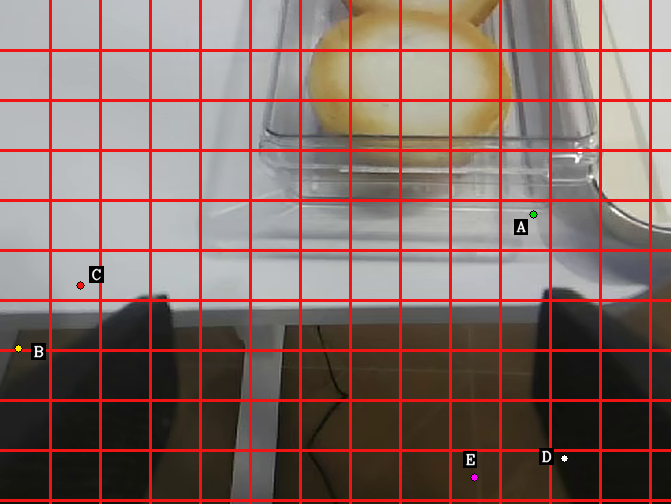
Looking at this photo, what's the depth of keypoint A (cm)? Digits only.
30.3
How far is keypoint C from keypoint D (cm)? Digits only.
24.0
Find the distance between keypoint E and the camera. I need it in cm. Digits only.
100.9
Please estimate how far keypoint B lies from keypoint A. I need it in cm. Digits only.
108.5
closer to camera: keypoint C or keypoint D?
keypoint D
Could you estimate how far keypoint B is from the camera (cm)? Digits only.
116.9
